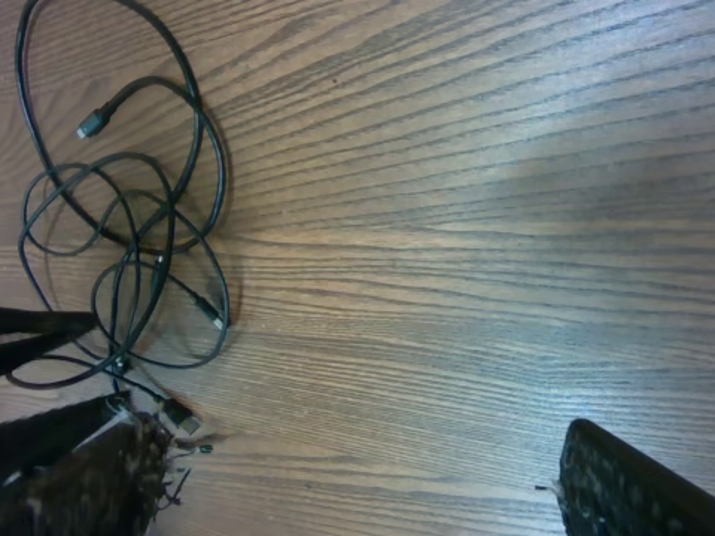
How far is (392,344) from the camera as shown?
297 mm

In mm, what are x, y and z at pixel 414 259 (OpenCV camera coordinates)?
(33, -5, 273)

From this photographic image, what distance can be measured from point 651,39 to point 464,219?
0.367 ft

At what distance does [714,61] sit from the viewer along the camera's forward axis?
0.607ft

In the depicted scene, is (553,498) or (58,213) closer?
(553,498)

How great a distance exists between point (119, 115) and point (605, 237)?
0.333m

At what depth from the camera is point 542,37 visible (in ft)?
0.693

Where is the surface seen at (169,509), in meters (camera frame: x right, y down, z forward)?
(-0.186, 0.240, 0.482)

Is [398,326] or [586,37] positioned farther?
[398,326]

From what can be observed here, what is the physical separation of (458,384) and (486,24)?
0.631ft

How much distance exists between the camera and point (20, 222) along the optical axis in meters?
0.459

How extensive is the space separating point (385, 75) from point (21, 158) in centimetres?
35.8

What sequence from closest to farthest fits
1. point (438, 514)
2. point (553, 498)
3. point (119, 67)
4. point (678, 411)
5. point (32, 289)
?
point (678, 411) → point (553, 498) → point (438, 514) → point (119, 67) → point (32, 289)

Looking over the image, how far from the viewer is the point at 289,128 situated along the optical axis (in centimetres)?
28.8

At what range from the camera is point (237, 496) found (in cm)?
42.1

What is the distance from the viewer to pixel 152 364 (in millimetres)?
424

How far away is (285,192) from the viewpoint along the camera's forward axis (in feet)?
0.994

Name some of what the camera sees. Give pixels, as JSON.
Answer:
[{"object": "cables", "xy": [122, 224]}]
